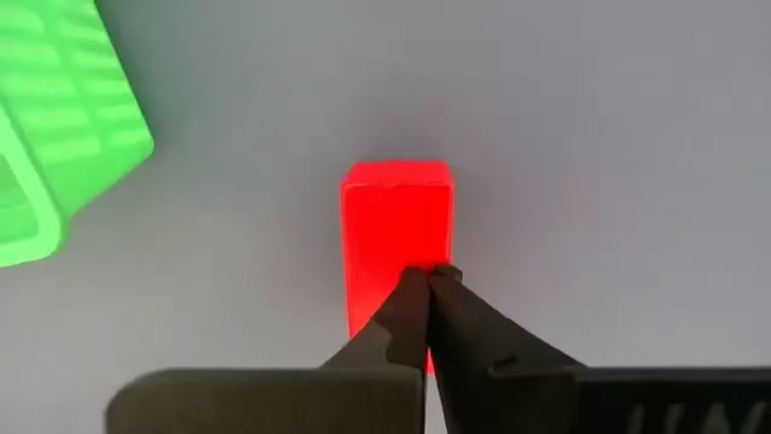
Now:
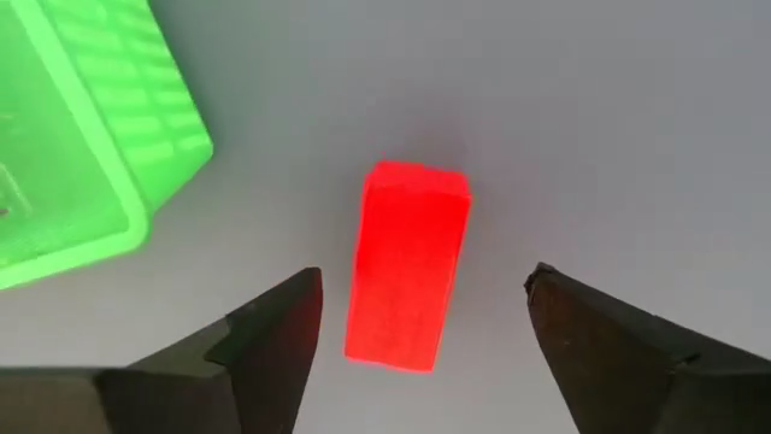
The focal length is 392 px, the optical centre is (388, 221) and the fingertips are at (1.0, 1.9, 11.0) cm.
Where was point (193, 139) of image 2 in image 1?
[128, 136]
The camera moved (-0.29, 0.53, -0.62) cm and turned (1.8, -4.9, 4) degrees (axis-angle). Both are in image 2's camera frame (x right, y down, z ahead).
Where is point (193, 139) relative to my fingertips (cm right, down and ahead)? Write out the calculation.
Same point in image 1: (128, 136)
Lens distortion: too large to triangulate
Depth ~ 13.2 cm
Right of the camera = (x - centre x) * depth / focal length = (193 - 388) * 13.2 / 392 = -6.6 cm
Down from the camera = (y - centre y) * depth / focal length = (139 - 221) * 13.2 / 392 = -2.8 cm
From the fingertips = (right, down, depth) - fingertips = (-6.6, -2.8, 13.2) - (1.0, 1.9, 11.0) = (-7.6, -4.7, 2.2) cm
Is that point where the fingertips would close? no
